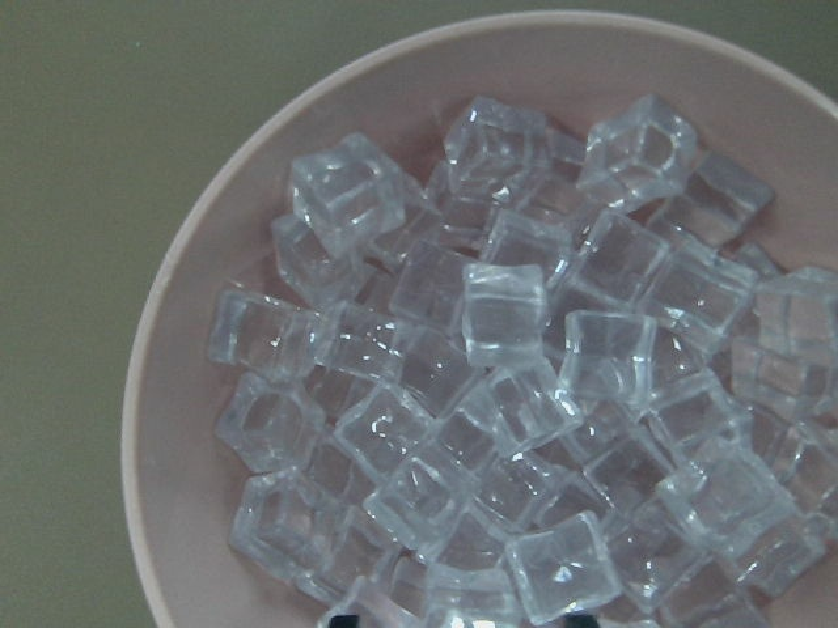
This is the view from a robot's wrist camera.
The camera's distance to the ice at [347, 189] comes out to 6 inches.
